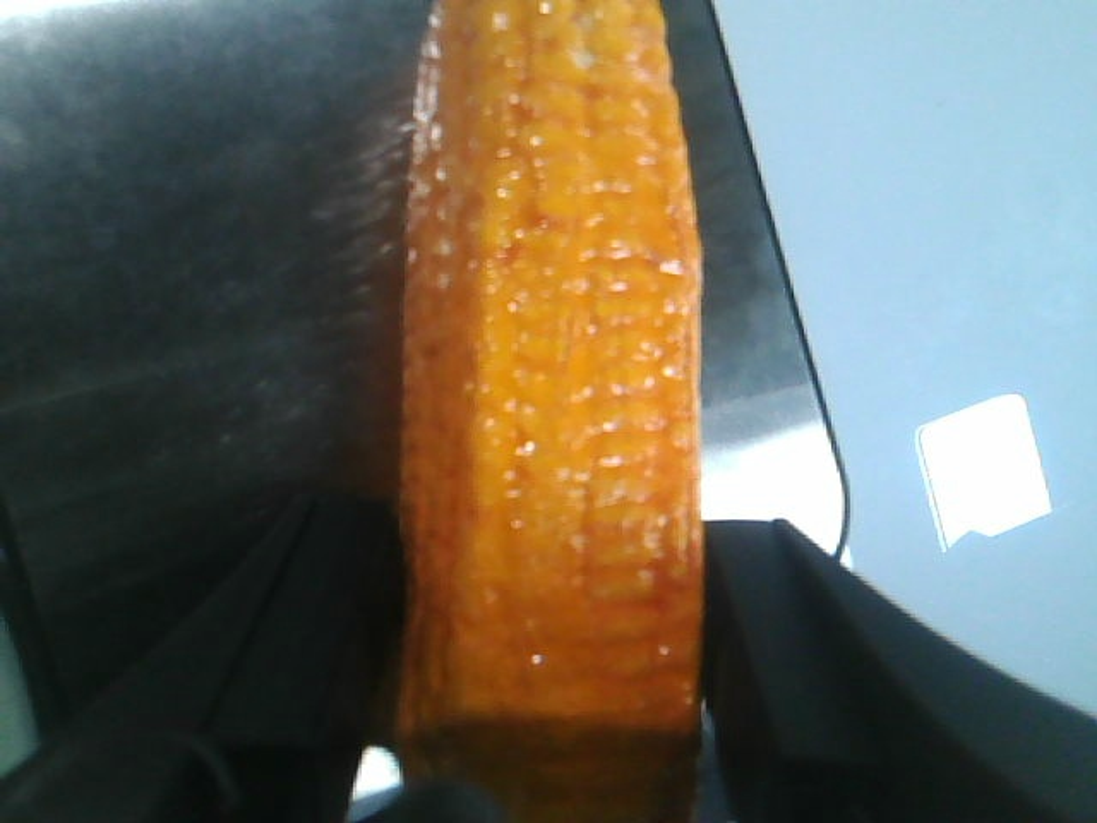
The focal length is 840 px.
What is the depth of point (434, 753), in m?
0.096
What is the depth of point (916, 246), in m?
0.226
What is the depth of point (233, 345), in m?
0.123
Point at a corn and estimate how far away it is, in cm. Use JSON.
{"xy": [551, 522], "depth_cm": 9.7}
